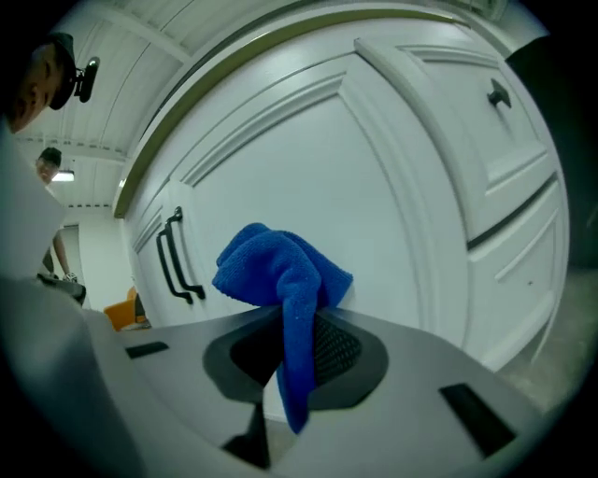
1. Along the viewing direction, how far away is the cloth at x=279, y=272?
approximately 0.09 m
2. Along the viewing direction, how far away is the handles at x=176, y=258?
approximately 0.14 m
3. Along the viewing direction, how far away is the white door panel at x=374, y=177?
approximately 0.10 m
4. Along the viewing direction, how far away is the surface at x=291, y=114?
approximately 0.11 m
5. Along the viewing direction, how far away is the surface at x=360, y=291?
approximately 0.11 m
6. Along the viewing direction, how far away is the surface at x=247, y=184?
approximately 0.13 m
